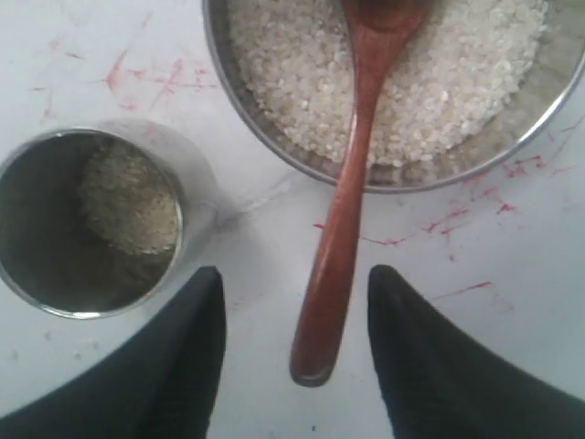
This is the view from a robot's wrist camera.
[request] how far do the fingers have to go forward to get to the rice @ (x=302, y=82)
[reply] To be level with the rice @ (x=302, y=82), the gripper must still advance 8.2 centimeters.
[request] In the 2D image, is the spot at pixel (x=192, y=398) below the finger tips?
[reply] Yes.
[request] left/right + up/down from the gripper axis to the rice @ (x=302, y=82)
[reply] To line the gripper up with the rice @ (x=302, y=82) in its own frame, it should move 0.6 centimeters right and 5.3 centimeters up.
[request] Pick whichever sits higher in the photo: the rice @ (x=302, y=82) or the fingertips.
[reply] The rice @ (x=302, y=82) is higher in the photo.
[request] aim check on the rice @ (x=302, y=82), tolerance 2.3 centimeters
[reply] no
